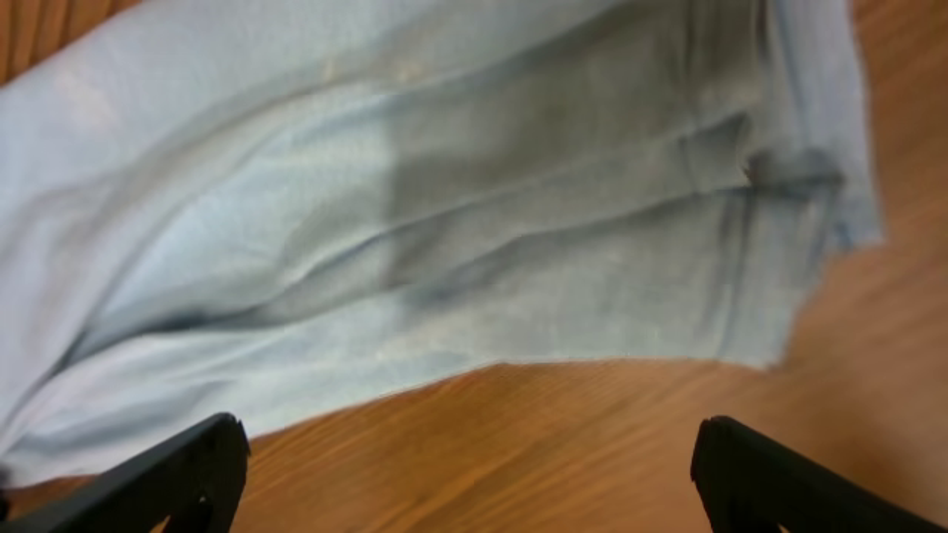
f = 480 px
(1) Where do I need to move, side to side and up and down, to be pointing at the shirt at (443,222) in inches? Leave out the unit. Use signs: + is right and up.
Solution: -0.4, 0.5
(2) Tell me the distance from the viewpoint to the shirt. Use inches. Leave out the unit.
Solution: 6.8
